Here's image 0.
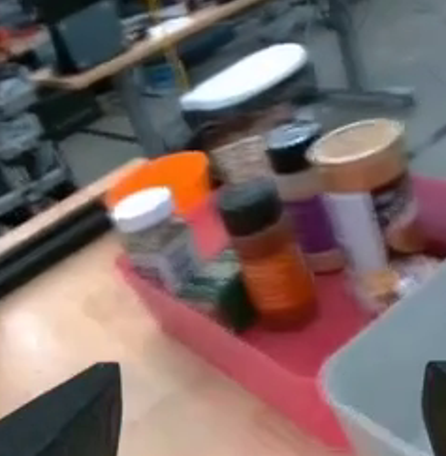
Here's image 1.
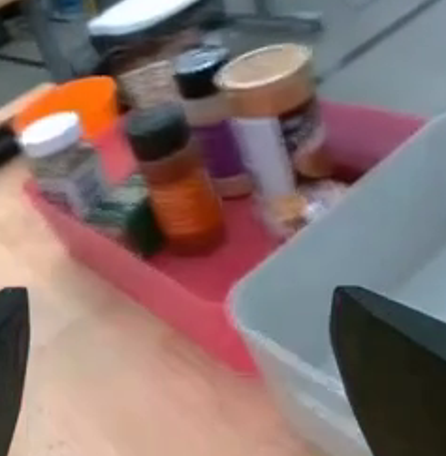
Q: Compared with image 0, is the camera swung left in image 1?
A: No
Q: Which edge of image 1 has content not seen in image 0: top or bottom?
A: Bottom
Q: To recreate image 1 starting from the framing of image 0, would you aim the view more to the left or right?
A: Right
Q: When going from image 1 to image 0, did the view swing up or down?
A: Up
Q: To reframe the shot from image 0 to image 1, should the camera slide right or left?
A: Right
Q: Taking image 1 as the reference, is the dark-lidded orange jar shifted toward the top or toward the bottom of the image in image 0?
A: Toward the bottom
